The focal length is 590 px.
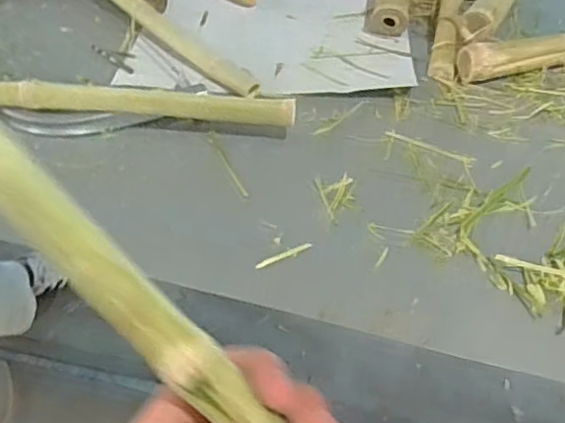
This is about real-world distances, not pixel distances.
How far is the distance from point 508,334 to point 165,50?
0.420 m

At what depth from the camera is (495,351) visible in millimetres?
317

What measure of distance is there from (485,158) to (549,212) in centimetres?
7.7

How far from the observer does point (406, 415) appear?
1.159 meters

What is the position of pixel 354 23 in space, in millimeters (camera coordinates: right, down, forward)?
(79, -205, 644)

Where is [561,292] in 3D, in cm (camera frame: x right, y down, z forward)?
(16.9, 4.9, 34.5)

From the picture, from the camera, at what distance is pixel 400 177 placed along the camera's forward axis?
446 millimetres

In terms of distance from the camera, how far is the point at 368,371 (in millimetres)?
1250

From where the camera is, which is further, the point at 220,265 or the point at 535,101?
the point at 535,101

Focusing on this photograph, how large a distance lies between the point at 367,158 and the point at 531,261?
15.4cm

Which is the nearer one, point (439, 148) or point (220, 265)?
point (220, 265)

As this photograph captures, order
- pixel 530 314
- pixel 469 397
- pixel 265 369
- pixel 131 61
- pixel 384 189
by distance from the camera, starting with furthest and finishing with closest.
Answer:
pixel 469 397 → pixel 131 61 → pixel 384 189 → pixel 530 314 → pixel 265 369

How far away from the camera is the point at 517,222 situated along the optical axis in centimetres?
40.5

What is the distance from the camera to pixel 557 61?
56.2 cm

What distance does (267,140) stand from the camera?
1.591 feet

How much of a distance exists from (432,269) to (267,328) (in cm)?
98.7

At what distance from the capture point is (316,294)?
0.349 metres

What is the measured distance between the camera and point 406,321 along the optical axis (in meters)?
0.334

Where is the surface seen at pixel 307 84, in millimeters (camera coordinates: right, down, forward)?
(23, -116, 542)

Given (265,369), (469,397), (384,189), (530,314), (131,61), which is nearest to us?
(265,369)

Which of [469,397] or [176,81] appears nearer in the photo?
[176,81]

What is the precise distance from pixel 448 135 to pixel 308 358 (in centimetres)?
87.4

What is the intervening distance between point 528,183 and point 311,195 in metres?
0.167
